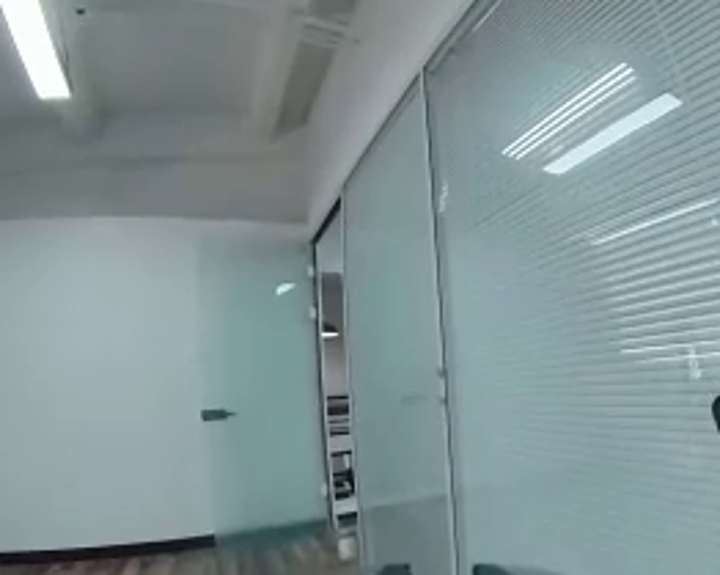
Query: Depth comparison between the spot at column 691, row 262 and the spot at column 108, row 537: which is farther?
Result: spot at column 108, row 537
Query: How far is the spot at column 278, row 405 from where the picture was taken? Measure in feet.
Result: 8.9
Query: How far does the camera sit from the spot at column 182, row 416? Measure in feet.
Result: 8.2
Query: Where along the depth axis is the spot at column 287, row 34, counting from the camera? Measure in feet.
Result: 7.7
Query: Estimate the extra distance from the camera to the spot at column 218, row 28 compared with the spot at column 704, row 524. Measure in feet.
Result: 6.3
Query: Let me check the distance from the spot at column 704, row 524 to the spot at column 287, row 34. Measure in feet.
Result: 9.3
